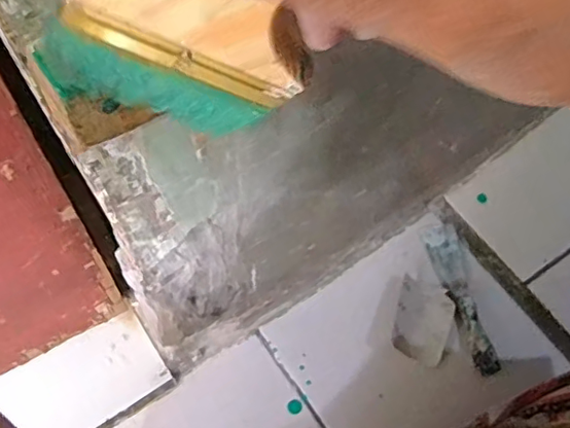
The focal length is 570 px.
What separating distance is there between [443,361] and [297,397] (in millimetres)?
185

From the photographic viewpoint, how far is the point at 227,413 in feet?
2.176

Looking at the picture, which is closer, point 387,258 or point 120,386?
point 120,386

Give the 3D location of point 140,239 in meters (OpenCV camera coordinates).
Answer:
(-0.098, 0.017, 0.390)

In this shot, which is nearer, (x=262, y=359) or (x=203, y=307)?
(x=203, y=307)

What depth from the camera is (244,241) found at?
0.512 m

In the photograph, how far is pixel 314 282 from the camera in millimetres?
730

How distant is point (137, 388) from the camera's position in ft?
2.180

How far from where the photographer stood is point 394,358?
70.3 centimetres

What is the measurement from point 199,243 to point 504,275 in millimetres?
487

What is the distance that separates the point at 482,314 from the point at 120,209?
1.769 feet

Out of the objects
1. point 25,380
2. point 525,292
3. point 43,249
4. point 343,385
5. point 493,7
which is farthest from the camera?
point 525,292

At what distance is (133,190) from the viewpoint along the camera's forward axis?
0.337 metres

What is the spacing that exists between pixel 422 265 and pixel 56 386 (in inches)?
18.54

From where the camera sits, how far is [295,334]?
71.4 centimetres

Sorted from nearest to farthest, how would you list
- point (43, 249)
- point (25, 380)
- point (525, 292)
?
point (43, 249)
point (25, 380)
point (525, 292)

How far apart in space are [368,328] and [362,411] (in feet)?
0.322

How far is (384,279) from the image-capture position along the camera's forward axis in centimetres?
74.9

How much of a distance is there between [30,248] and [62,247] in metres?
0.029

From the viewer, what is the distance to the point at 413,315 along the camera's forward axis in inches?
28.52

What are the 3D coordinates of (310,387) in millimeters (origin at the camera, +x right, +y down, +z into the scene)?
(30, 208, 689)

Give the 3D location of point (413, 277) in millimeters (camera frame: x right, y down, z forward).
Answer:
(168, 83, 754)

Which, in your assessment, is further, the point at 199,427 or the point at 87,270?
the point at 199,427
